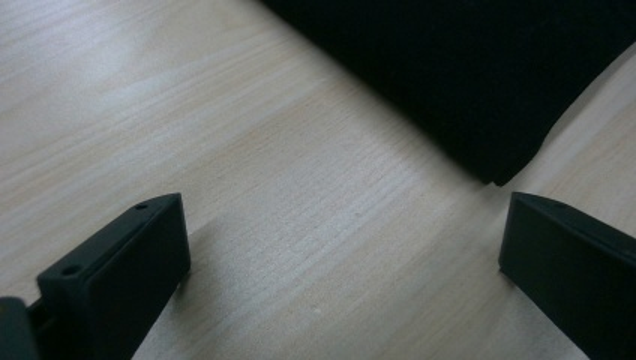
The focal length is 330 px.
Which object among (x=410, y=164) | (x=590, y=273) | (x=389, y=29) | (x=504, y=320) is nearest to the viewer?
(x=590, y=273)

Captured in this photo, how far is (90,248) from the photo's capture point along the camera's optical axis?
0.060 metres

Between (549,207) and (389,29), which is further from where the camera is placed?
(389,29)

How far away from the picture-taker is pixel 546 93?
0.134 metres

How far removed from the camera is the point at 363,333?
95 mm

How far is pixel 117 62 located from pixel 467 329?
16.9cm

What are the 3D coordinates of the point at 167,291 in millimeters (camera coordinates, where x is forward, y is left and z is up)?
(76, 35, -26)

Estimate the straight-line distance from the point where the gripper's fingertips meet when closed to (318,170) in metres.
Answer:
0.015

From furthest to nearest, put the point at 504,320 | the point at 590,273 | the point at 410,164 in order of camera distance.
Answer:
the point at 410,164 → the point at 504,320 → the point at 590,273

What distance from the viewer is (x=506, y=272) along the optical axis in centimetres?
10.1

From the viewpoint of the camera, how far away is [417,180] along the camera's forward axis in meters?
0.118

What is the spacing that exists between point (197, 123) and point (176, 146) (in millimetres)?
12

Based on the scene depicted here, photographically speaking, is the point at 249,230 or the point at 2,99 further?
the point at 2,99

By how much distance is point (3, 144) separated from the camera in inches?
4.76

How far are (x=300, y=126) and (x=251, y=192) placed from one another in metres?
0.033

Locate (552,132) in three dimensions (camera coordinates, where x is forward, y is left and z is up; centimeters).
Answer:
(12.9, -9.4, 1.9)

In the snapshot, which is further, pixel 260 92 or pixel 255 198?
pixel 260 92

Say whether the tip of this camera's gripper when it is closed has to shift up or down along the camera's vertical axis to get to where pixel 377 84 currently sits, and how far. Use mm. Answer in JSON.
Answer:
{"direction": "up", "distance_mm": 48}

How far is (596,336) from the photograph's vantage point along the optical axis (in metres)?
0.064

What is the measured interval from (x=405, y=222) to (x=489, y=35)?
102 millimetres

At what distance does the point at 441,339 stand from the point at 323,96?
9.7 cm

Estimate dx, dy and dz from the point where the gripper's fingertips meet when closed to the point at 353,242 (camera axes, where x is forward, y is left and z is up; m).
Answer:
(-0.007, -0.002, -0.013)

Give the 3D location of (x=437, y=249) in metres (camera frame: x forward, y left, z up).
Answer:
(0.106, -0.039, -0.023)

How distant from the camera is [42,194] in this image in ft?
0.368

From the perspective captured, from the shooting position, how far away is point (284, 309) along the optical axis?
9.7 cm

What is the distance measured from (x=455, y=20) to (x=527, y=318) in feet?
0.421

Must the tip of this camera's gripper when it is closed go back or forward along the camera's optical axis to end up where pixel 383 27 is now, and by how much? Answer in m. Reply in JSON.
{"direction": "forward", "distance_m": 0.034}
